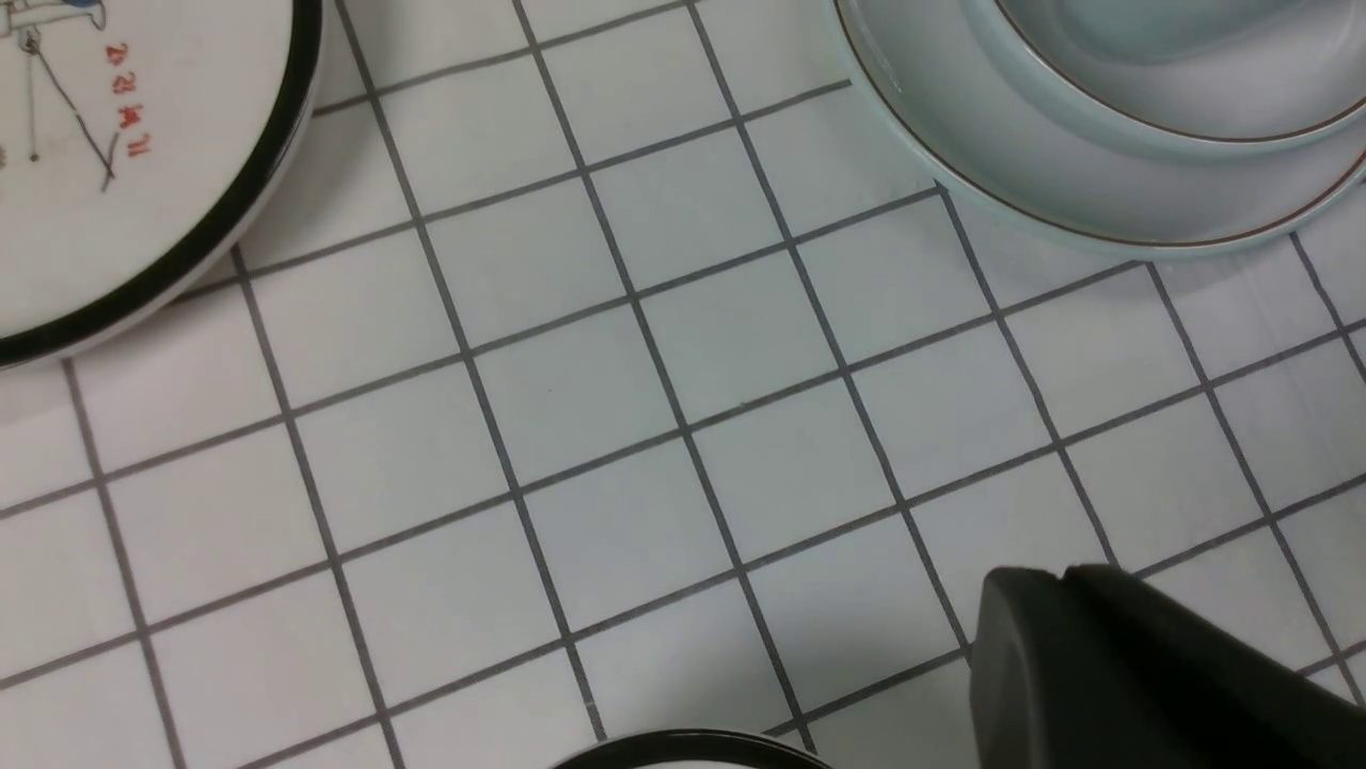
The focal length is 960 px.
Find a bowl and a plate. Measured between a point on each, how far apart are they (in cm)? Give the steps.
Bowl: at (1240, 97), depth ≈ 27.8 cm
Plate: at (1136, 206), depth ≈ 26.6 cm
Offset across the image ≈ 4.9 cm
Depth offset = 27.8 - 26.6 = 1.2 cm
Straight-line distance = √(offset across the image² + depth offset²) = √(4.9² + 1.2²) = 5.0 cm
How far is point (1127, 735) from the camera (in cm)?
7.2
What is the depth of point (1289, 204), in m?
0.27
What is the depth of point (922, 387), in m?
0.27
